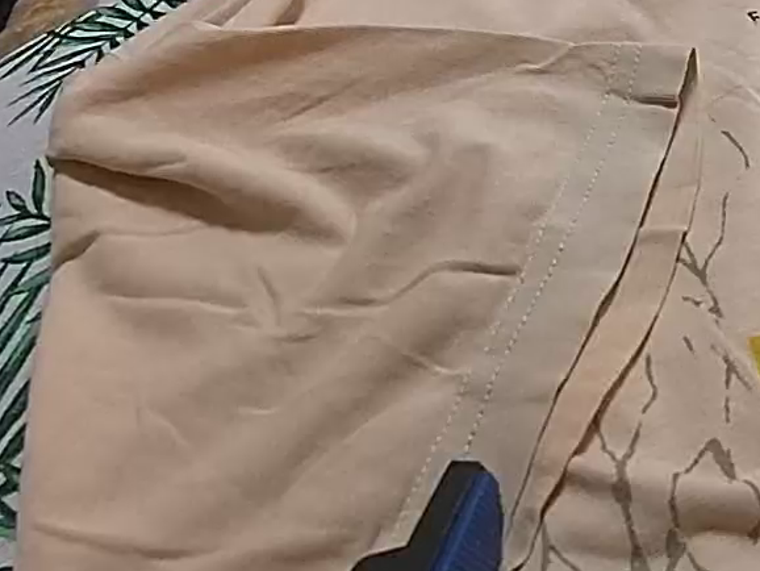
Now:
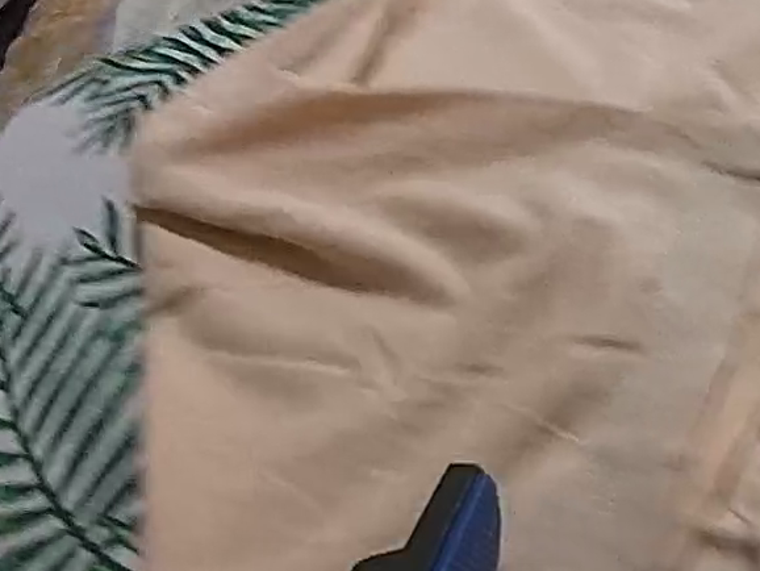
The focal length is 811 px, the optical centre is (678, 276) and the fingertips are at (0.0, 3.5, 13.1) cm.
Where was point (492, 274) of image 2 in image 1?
[377, 206]
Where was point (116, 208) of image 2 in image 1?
[43, 168]
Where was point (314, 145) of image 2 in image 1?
[218, 88]
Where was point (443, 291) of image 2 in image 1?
[329, 226]
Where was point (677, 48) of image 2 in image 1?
out of view
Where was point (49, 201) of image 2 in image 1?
out of view
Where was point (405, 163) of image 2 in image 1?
[305, 102]
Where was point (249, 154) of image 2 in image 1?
[156, 100]
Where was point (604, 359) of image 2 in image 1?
[478, 286]
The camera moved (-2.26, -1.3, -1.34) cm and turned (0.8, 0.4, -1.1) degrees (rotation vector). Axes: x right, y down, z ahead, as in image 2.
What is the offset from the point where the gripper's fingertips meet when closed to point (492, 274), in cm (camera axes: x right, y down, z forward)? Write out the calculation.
In image 1: (377, 206)
Lens distortion: too large to triangulate
Estimated depth ≈ 17.4 cm
Right of the camera = (x − centre x) × depth ÷ focal length = (492 − 678) × 17.4 ÷ 811 = -4.0 cm
Down from the camera = (y − centre y) × depth ÷ focal length = (274 − 276) × 17.4 ÷ 811 = 0.0 cm
Offset = (right, down, depth) − fingertips = (-4.0, 0.0, 17.4) − (0.0, 3.5, 13.1) = (-4.0, -3.5, 4.3) cm
Between the fingers? no
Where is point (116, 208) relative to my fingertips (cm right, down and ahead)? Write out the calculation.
In image 1: (43, 168)
Lens distortion: too large to triangulate
Estimated depth ≈ 19.9 cm
Right of the camera ≈ -16.8 cm
Down from the camera ≈ -2.0 cm
Offset = (right, down, depth) − fingertips = (-16.8, -2.0, 19.9) − (0.0, 3.5, 13.1) = (-16.8, -5.5, 6.8) cm
Between the fingers? no
